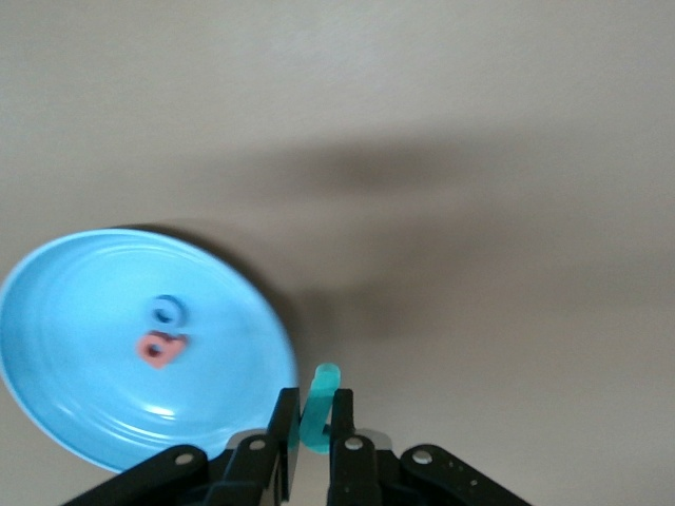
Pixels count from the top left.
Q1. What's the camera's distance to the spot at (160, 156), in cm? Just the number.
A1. 24.3

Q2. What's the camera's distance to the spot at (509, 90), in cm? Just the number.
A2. 22.2

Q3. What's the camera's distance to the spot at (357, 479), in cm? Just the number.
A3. 9.5

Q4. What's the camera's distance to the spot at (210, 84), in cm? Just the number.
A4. 22.8

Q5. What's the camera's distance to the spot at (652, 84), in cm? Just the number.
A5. 21.8

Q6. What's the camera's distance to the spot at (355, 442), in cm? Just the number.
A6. 11.7

